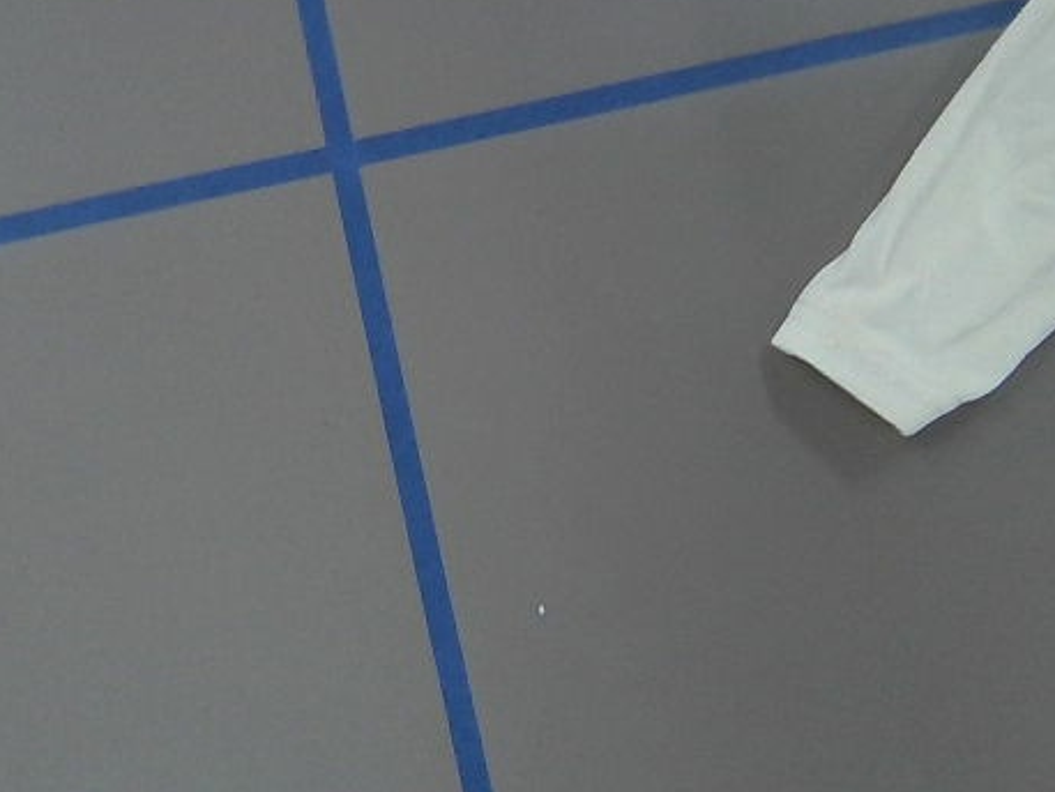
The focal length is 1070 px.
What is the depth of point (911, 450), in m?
0.386
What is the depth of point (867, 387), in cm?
37.4
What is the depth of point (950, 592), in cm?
38.2
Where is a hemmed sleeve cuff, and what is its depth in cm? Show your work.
Pixel: (811, 334)
Opposite edges: (789, 317), (935, 418)
Size in the image = sqrt((935 - 789)^2 + (418 - 317)^2) = 178 px
Actual size ≈ 6.0 cm
Distance = focal length * actual size / size in the image = 1070 * 6.0 / 178 = 36.1 cm
